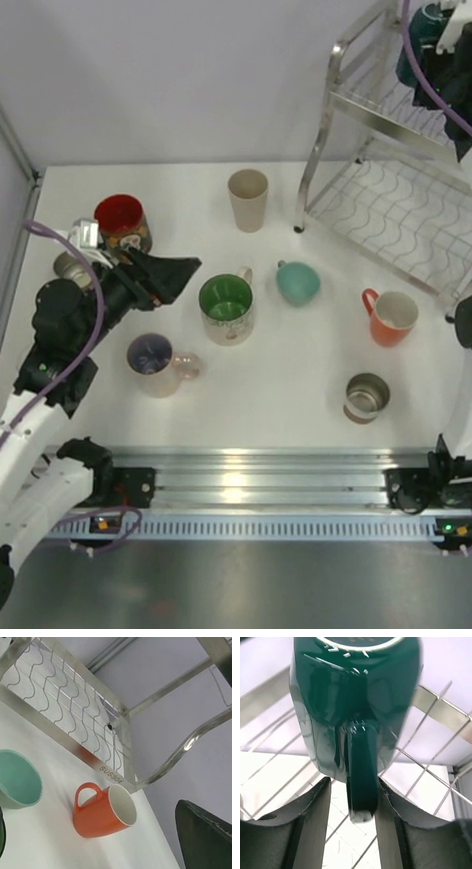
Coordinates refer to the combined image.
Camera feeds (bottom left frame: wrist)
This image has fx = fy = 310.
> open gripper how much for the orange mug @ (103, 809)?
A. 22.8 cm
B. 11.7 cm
B
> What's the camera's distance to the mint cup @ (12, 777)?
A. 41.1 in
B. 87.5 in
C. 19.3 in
C
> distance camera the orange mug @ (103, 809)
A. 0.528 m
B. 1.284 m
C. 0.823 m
A
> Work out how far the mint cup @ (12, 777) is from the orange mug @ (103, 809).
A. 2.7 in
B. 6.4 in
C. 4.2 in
B
